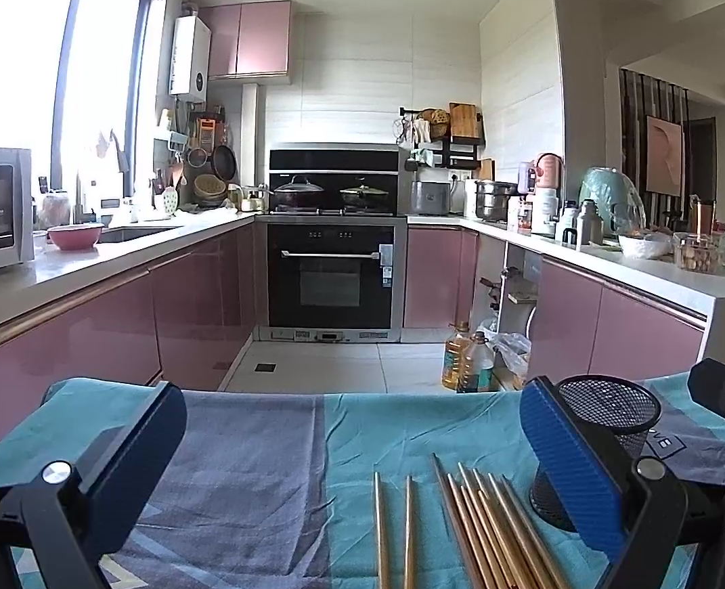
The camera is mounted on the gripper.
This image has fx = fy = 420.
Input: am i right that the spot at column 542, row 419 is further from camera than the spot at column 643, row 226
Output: No.
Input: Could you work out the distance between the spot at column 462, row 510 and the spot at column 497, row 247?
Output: Approximately 182 centimeters.
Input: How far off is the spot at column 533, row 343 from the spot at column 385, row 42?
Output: Estimated: 237 centimeters.
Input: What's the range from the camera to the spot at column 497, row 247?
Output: The camera is 196 centimeters from the spot at column 497, row 247.
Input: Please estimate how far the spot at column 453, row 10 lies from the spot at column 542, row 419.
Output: Looks like 312 centimeters.
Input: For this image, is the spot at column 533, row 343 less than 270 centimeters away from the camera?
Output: Yes.
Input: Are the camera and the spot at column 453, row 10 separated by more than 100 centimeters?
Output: Yes.
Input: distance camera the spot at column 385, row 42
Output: Roughly 265 centimeters from the viewpoint.
